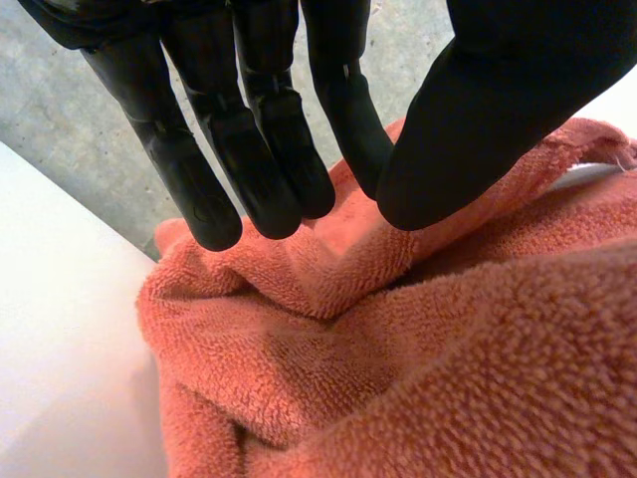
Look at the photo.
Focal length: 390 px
1. distance camera pixel (103, 162)
Measure in centimeters. No need to be exact. Use a full sentence.
The scene depth at pixel (103, 162) is 42 cm.
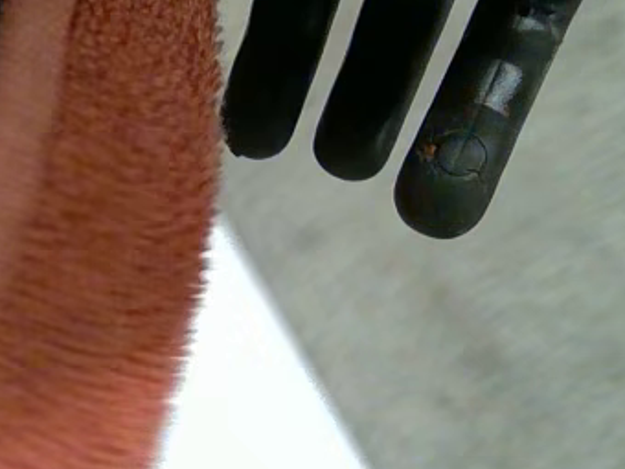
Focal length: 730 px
2. distance camera pixel (377, 361)
Measure in centimeters. No need to be exact. Use a full sentence.
The scene depth at pixel (377, 361) is 73 cm.
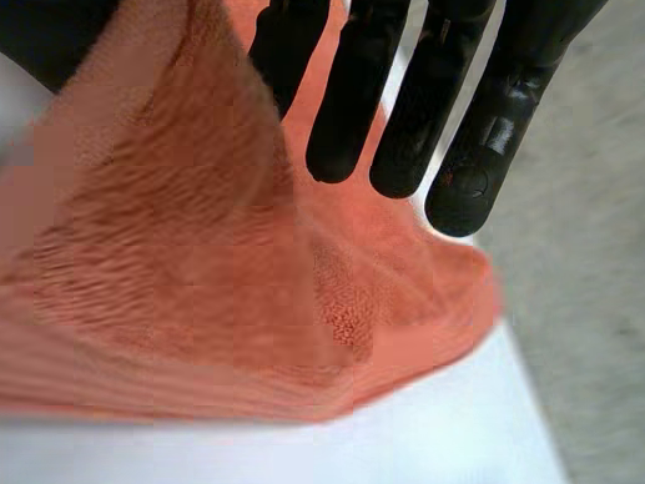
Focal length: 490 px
3. distance camera pixel (95, 465)
Measure in centimeters. No need to be exact. Use a full sentence.
The scene depth at pixel (95, 465) is 14 cm.
